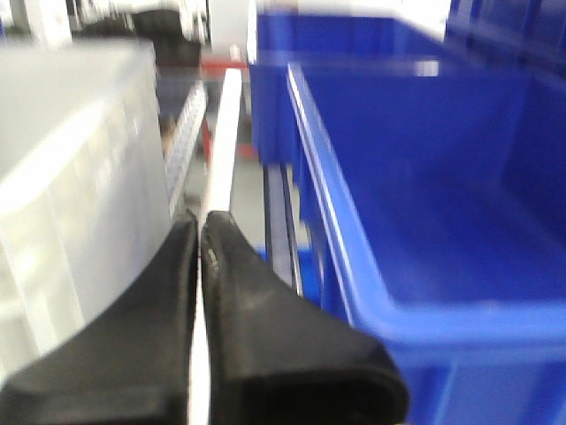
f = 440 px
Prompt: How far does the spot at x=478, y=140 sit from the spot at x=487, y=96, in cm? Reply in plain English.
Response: It's about 6.1 cm.

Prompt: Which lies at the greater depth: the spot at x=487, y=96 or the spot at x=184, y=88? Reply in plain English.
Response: The spot at x=184, y=88 is more distant.

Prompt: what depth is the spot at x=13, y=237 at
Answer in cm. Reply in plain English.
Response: It's about 18.0 cm away.

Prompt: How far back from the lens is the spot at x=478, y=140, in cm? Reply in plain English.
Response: It's 61.8 cm away.

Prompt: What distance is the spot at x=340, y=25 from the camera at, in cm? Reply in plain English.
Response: It's roughly 95.1 cm from the lens.

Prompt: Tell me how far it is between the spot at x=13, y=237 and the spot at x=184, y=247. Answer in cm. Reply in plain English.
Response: It comes to 11.2 cm.

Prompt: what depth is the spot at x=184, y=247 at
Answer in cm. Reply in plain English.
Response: It's 10.7 cm away.

